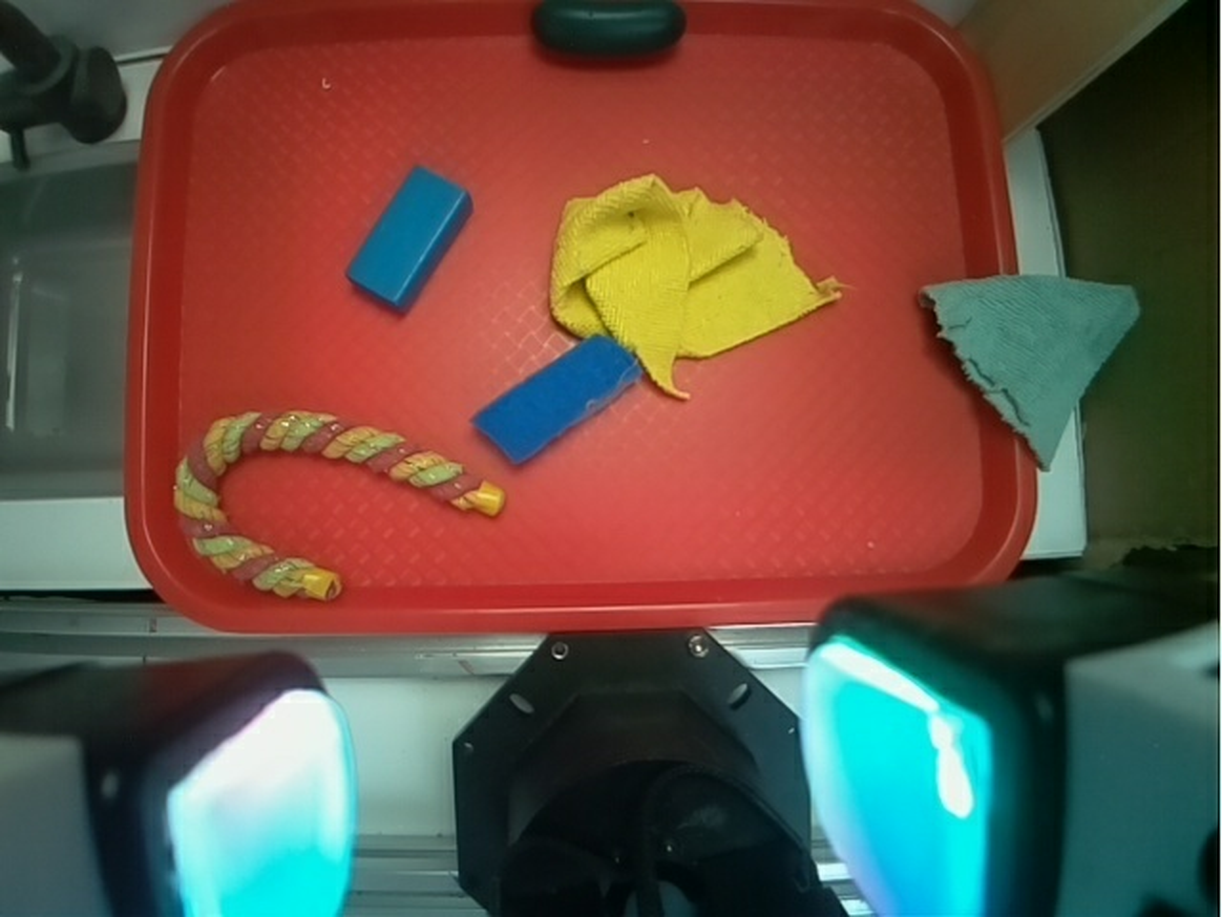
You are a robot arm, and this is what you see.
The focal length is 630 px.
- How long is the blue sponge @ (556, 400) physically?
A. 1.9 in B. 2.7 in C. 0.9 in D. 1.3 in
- B
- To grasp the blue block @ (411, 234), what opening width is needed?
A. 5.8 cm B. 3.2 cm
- B
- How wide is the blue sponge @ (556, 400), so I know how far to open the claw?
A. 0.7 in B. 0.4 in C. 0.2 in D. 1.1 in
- D
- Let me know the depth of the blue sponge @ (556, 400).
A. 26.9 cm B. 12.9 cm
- A
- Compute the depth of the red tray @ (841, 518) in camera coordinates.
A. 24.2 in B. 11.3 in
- B
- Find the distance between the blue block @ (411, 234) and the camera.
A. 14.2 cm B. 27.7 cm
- B
